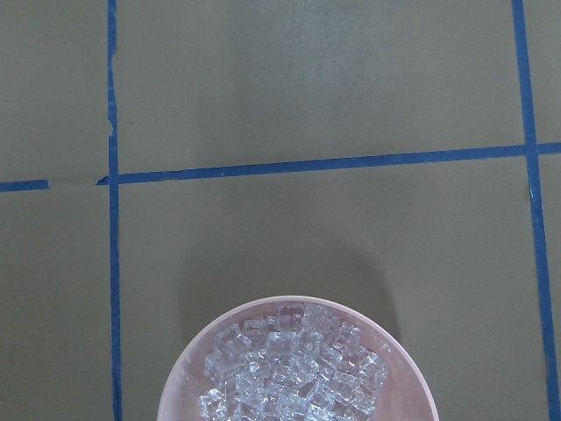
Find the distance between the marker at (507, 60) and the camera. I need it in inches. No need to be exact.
I can't answer that: there isn't a marker in the photo.

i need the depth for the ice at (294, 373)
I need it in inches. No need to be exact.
Measured from the camera, the ice at (294, 373) is 13 inches away.

